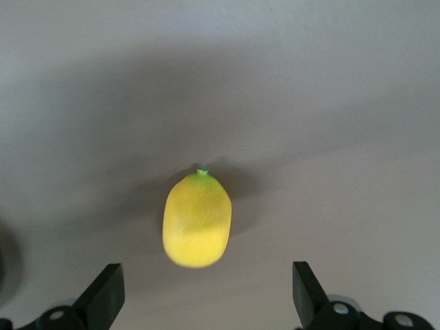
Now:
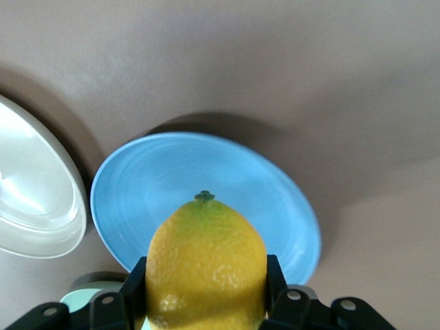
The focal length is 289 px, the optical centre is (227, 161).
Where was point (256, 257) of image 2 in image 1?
moved
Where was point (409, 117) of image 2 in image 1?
[50, 180]
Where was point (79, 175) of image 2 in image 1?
out of view
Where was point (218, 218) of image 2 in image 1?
moved
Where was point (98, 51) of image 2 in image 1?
out of view
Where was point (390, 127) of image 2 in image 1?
[40, 186]
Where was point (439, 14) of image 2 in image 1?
[45, 120]
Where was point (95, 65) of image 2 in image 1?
out of view
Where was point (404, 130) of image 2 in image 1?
[50, 189]
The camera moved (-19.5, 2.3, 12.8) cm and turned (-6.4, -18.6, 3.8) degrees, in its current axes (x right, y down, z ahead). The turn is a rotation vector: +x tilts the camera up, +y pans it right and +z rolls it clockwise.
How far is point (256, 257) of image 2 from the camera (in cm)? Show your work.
In image 1: it moved, so can't triangulate
Estimated depth ≈ 13.0 cm
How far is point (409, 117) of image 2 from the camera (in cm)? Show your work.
In image 1: (50, 180)
Lens distortion: small
Corrected for the turn = (50, 180) rotated by (6.4, 18.6, -3.8) degrees = (162, 154)
Disparity in x = 162 - 409 = -247 px
Pixels from centre = 162 - 227 = -65 px
Depth = (focal length · move right - pixels from centre · move ahead) / disparity = (289 · (-19.5) - (-65) · 12.8) / (-247) = (-5635.5 - (-832)) / (-247) = -4803.5 / (-247) = 19.4 cm
